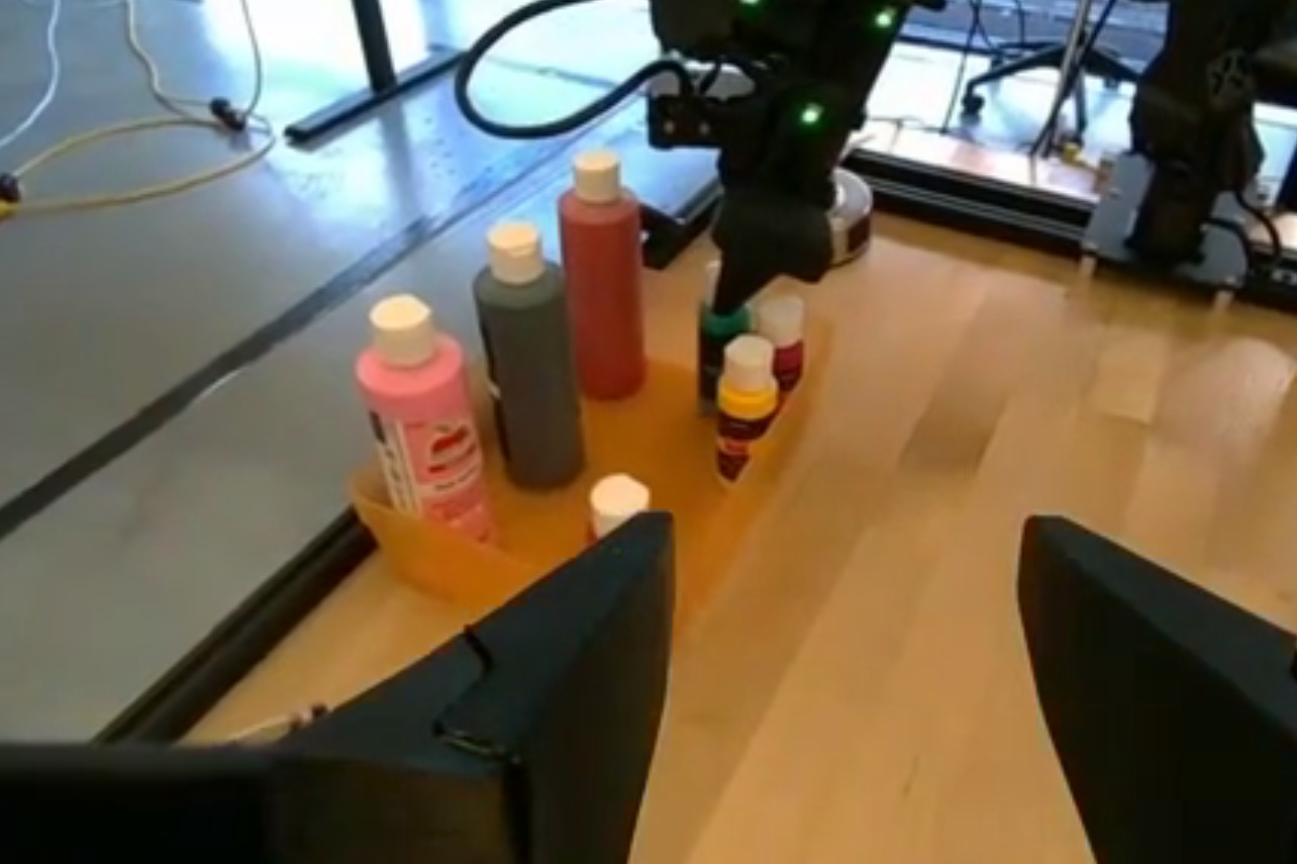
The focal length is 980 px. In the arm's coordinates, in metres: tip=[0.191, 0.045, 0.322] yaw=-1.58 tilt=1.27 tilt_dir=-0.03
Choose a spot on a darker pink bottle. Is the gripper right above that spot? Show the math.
Darker pink bottle: pixel (413, 380)
Spot straight below the gripper: below the image
Offset right in the image ~ -0.157 m
Offset up in the image ~ 0.288 m
Image right, in the arm's axes = (cos(yaw), sin(yaw)) = (cos(-1.58), sin(-1.58)) = (-0.009, -1.000)
Image up, in the arm's axes = (-sin(yaw), cos(yaw)) = (1.000, -0.009)
Move = offset right * image right + offset up * image up = -0.157 * (-0.009, -1.000) + 0.288 * (1.000, -0.009) = (0.289, 0.154) m
Target = tip + move = (0.191, 0.045) + (0.289, 0.154) = (0.480, 0.199) m
Distance to move = sqrt(0.289**2 + 0.154**2) = 0.327 m
Lined up (within 0.02 m)? 0.327 >= 0.02, so no
